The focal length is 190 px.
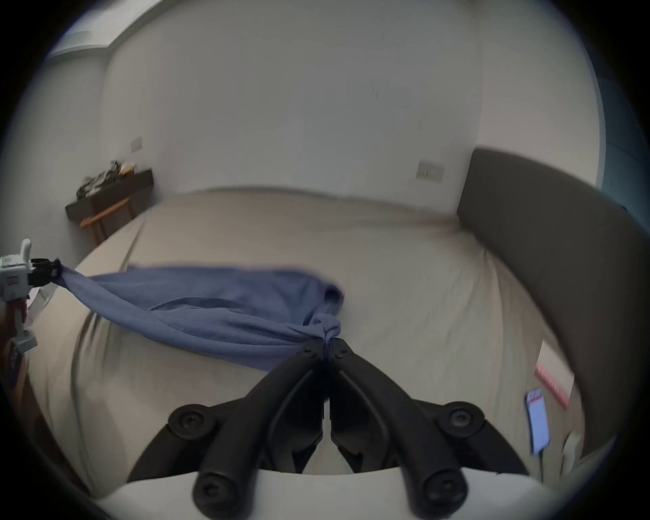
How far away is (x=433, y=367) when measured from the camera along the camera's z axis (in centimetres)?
29.2

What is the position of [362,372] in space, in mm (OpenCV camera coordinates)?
(16, 49, 74)

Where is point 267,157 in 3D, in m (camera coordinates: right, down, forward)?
(-0.336, -0.615, 1.011)

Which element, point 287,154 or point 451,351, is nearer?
point 451,351

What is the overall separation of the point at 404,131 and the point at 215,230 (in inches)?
42.42

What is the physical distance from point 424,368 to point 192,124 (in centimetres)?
163.2

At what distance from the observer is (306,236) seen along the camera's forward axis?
663 millimetres

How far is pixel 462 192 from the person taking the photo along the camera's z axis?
3.167 ft

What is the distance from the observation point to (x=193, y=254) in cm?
53.1

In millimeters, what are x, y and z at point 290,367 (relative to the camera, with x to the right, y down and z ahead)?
(-15, 49, 80)

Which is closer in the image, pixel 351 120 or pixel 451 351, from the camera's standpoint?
pixel 451 351

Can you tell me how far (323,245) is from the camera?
618 millimetres

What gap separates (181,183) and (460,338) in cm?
175.5

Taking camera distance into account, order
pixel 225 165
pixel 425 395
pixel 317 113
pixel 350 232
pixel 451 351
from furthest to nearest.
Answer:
pixel 225 165 → pixel 317 113 → pixel 350 232 → pixel 451 351 → pixel 425 395

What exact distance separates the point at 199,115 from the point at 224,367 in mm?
1399

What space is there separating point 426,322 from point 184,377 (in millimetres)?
502

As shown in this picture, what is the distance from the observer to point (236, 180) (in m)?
1.105

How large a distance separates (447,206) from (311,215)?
918 millimetres

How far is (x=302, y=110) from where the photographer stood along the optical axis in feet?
2.767

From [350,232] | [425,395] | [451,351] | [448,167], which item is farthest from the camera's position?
[448,167]

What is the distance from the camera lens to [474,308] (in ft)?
1.360

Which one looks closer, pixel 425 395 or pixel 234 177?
pixel 425 395

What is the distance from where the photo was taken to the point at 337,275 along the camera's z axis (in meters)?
0.503
